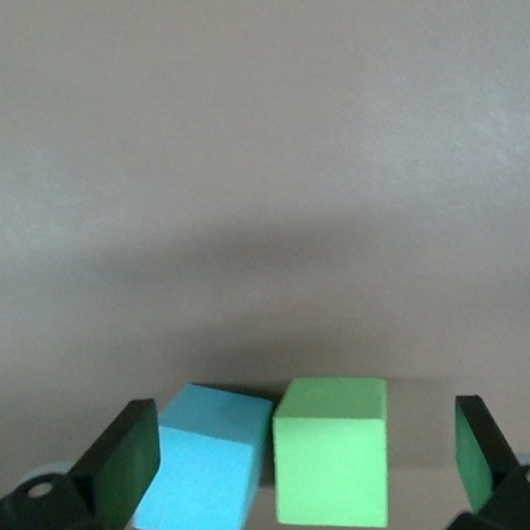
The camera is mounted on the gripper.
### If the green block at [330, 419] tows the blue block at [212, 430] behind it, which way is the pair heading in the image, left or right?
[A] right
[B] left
A

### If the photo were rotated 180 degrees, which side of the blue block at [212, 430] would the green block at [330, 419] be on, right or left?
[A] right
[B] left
B

